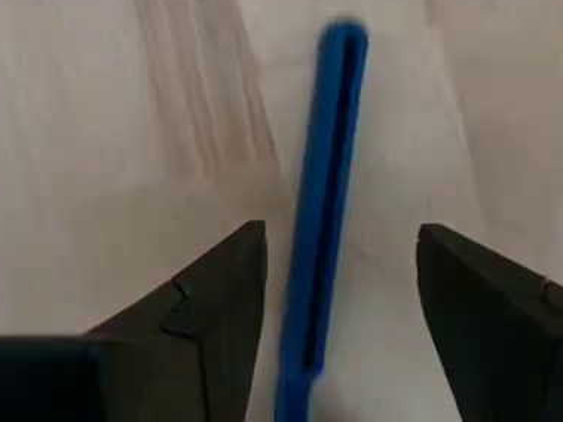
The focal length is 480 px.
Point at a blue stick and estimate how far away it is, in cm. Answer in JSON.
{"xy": [321, 208], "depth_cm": 12.0}
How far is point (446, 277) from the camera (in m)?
0.088
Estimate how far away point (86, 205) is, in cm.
12.3
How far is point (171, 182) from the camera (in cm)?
12.2
